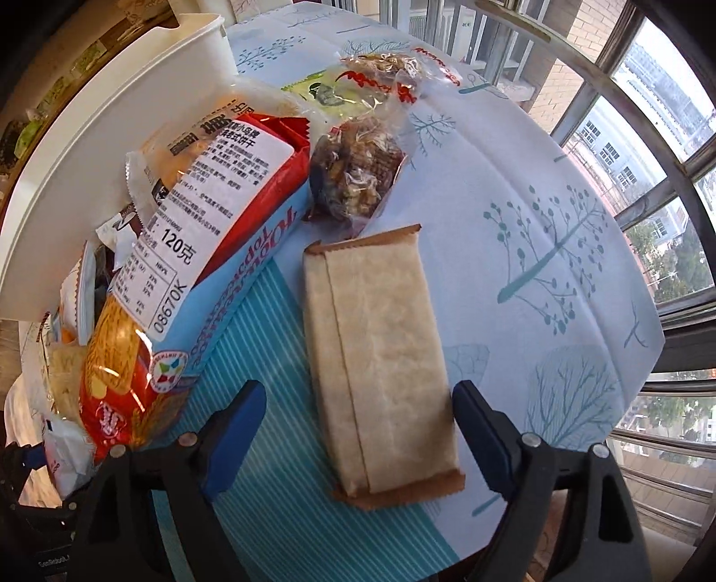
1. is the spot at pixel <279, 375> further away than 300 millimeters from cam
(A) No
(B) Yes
A
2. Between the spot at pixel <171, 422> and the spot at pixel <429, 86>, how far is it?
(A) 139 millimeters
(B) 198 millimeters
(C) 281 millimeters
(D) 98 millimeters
C
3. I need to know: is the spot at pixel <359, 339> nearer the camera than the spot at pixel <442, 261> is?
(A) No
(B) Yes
B
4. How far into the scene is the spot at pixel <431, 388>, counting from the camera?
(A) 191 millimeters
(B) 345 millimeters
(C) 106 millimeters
C
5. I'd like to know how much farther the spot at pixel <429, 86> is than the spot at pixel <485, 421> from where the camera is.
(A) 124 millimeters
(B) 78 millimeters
B
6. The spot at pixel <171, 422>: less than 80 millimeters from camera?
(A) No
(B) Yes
A
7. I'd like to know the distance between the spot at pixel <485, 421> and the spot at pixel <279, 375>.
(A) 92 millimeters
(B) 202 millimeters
A
